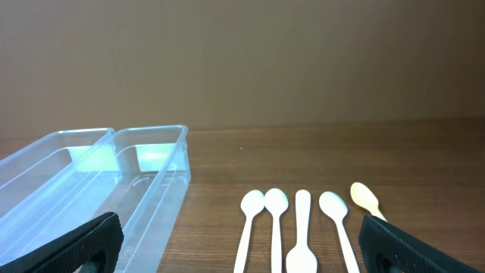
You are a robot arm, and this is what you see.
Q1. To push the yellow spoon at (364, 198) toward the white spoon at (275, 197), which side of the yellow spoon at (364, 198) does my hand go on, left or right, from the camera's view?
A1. right

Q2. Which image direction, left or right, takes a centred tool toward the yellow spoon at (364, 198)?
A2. right

